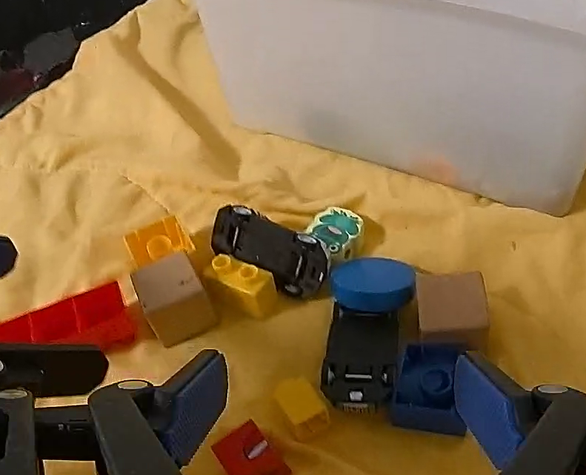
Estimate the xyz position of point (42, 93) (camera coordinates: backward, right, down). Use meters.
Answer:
(-0.425, -0.215, -0.120)

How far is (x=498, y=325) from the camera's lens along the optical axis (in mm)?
228

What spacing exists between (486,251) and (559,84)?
8.6cm

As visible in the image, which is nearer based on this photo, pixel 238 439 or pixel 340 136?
pixel 238 439

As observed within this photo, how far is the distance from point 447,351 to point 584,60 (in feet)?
0.447

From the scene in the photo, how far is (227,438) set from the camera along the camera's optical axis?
19.4cm

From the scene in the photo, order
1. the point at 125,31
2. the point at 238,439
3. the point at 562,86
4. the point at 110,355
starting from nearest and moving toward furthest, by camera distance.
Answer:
the point at 238,439 → the point at 562,86 → the point at 110,355 → the point at 125,31

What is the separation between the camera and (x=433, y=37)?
235mm

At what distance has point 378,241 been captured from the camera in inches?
10.78

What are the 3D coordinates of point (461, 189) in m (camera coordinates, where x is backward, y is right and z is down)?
(-0.299, 0.094, -0.027)

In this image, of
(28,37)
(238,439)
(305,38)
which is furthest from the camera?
(28,37)

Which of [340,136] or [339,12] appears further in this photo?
[340,136]

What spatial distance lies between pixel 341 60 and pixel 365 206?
78 mm

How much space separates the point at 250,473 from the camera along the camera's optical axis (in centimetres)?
18.3

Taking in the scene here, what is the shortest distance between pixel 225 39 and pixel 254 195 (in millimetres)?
99

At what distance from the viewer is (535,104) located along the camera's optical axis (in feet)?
0.763

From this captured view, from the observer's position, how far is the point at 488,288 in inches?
9.50

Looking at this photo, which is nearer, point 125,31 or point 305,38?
point 305,38

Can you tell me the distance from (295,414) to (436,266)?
10.0cm

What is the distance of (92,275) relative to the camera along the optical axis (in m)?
0.275

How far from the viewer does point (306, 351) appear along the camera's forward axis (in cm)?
23.7

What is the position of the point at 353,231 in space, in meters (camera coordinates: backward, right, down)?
(-0.266, 0.029, -0.003)

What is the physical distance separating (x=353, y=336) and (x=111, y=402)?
0.148 metres
